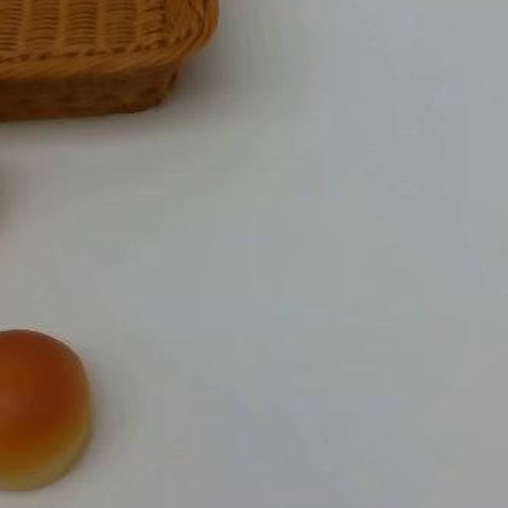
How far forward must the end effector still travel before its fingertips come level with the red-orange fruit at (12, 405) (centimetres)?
19.7 cm
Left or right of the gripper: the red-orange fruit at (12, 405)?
left
